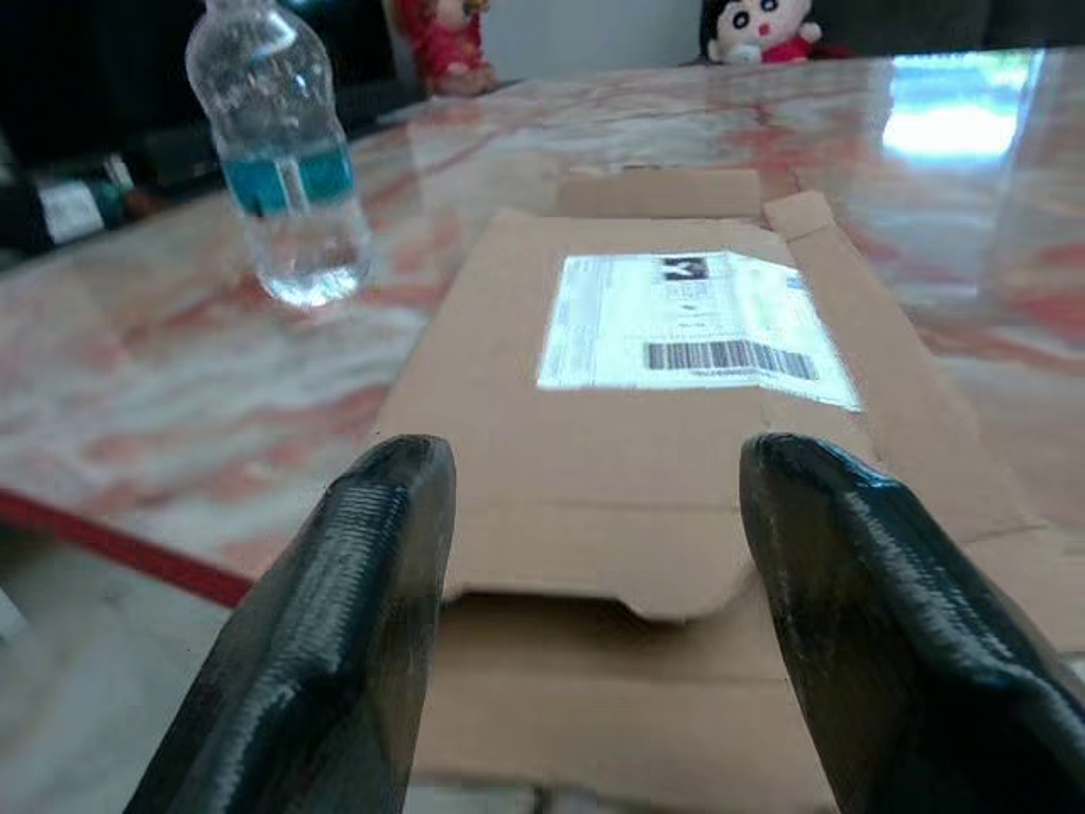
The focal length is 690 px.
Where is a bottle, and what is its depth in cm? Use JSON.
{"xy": [278, 163], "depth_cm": 27.8}
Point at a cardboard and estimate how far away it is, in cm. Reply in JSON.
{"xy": [678, 440], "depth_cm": 16.8}
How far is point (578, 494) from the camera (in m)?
0.154
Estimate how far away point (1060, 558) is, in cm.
14.3
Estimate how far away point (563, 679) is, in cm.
12.3
